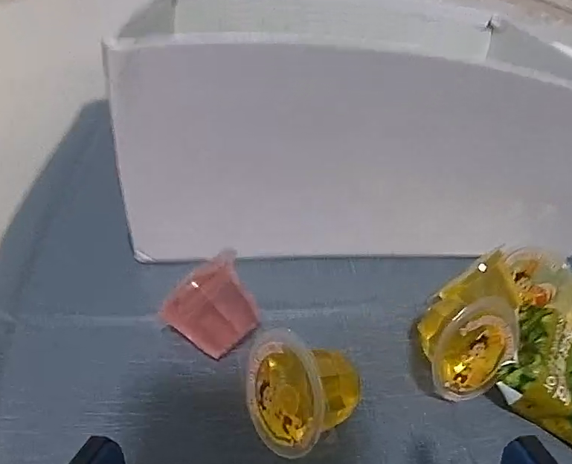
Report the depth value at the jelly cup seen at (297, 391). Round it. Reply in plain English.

It's roughly 15 cm from the lens.

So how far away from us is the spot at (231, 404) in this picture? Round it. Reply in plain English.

About 18 cm.

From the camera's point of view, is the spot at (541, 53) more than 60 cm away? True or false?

false

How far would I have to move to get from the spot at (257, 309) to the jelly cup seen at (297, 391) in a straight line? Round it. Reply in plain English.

~6 cm

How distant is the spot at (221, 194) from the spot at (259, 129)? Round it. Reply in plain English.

My estimate is 4 cm.

